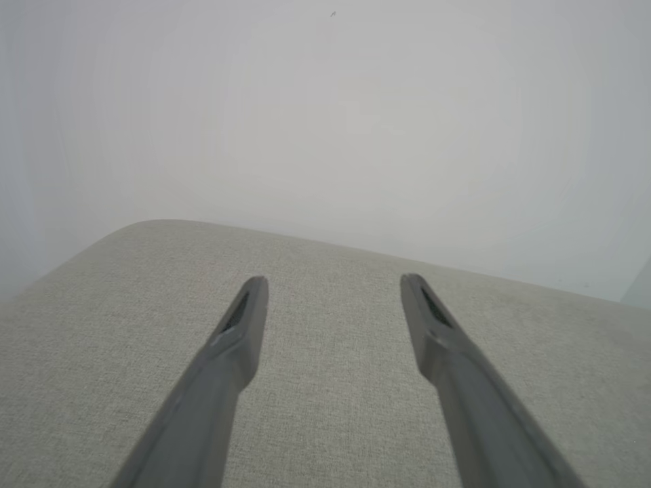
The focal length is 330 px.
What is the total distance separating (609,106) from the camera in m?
0.489

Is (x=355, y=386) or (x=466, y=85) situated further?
(x=466, y=85)

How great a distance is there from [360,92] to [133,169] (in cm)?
41.8

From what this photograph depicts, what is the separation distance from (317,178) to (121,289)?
34.1 centimetres

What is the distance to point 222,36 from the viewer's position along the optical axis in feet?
1.583

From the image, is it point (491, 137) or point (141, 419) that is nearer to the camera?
point (141, 419)

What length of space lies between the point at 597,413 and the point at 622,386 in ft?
0.164

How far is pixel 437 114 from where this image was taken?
51.3 cm

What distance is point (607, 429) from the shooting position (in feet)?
0.812

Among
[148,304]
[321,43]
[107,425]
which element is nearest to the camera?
[107,425]

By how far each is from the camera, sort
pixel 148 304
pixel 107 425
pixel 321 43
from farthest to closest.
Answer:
pixel 321 43 → pixel 148 304 → pixel 107 425

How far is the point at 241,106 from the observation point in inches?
20.77

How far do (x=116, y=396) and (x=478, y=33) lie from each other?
60.0 centimetres

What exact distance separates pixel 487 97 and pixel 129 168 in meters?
0.615

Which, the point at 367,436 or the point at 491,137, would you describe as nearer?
the point at 367,436

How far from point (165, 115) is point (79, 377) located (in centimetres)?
43.3

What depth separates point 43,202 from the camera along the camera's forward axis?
64.1 cm

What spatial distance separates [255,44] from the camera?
48.3cm

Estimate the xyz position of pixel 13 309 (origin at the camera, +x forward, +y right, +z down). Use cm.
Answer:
(31.4, -29.6, 6.2)

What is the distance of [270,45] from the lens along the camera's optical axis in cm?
48.3

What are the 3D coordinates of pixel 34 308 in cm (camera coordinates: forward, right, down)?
(31.6, -27.6, 6.2)

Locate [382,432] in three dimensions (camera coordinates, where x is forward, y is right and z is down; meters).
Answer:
(0.240, 0.041, 0.136)

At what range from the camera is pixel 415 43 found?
46.8 cm
